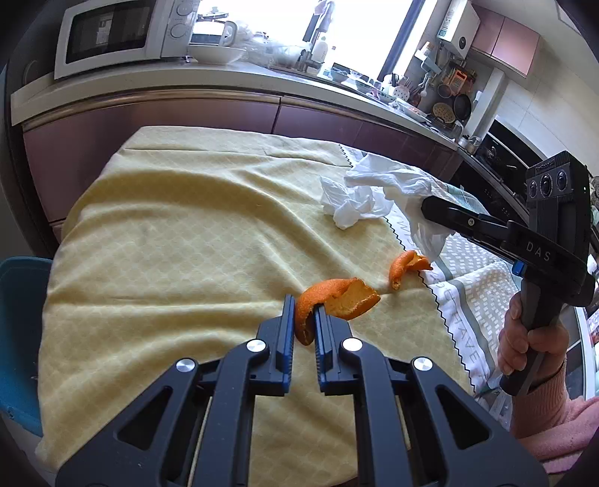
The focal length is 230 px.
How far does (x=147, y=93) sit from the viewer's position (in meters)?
0.344

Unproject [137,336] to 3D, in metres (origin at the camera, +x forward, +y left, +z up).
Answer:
(0.111, 0.104, -0.060)

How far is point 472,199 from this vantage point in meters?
0.580

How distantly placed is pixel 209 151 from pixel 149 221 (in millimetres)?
145

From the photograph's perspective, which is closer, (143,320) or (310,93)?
(143,320)

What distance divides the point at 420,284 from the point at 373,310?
0.088 meters

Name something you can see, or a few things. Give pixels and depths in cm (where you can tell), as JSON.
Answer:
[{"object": "microwave", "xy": [112, 33]}, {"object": "large curled orange peel", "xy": [339, 297], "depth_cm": 12.4}, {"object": "smaller orange peel", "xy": [406, 266], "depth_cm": 23.1}, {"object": "blue bin", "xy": [18, 318]}, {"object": "yellow tablecloth", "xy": [169, 243], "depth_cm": 16.8}]

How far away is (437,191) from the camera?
47.6cm

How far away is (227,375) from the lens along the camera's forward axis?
0.062 m

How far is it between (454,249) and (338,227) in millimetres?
230

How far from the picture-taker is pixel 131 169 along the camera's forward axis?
0.184m

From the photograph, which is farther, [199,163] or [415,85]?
[415,85]

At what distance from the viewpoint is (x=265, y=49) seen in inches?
29.58

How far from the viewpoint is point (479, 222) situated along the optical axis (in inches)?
4.98

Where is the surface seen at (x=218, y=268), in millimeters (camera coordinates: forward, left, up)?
(170, 64, -20)

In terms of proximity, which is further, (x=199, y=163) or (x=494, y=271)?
(x=494, y=271)

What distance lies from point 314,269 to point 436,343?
0.146m

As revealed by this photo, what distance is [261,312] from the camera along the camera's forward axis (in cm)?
15.6
